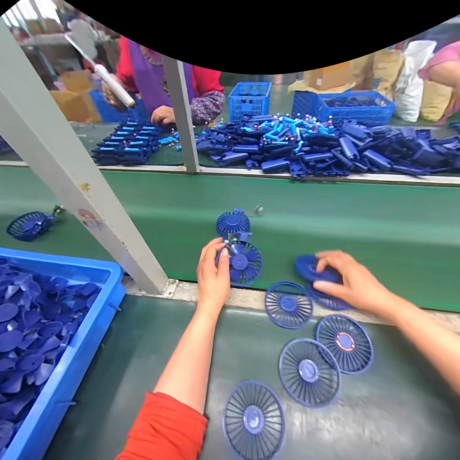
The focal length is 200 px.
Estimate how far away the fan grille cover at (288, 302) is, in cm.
39.5
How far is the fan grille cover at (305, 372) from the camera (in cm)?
32.4
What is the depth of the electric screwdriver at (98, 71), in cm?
79.0
